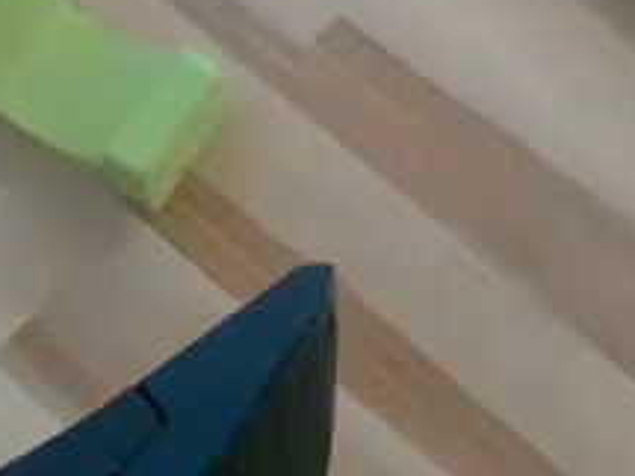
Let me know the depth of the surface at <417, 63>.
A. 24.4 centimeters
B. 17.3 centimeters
A. 24.4 centimeters
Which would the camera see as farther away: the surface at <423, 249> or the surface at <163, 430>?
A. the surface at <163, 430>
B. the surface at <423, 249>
B. the surface at <423, 249>
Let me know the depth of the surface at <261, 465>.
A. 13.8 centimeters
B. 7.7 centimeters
B. 7.7 centimeters
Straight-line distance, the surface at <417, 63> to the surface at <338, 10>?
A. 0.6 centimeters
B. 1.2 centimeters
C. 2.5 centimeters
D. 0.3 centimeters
C. 2.5 centimeters
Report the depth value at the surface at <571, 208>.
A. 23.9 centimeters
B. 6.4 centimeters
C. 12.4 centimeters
A. 23.9 centimeters
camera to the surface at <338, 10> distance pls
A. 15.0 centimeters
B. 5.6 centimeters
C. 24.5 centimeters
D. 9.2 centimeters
C. 24.5 centimeters
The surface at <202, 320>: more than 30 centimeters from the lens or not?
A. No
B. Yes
A. No
